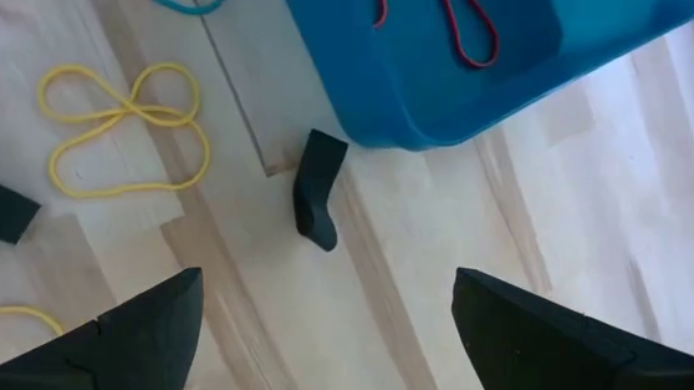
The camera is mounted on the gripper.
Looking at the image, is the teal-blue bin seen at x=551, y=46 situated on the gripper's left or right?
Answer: right
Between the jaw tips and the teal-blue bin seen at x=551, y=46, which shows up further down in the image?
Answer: the jaw tips
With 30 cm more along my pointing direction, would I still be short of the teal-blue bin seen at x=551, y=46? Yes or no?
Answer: no
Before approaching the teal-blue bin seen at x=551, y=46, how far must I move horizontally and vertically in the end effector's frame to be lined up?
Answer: right: 14.9 cm and up: 7.0 cm
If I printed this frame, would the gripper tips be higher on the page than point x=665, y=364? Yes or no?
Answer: yes
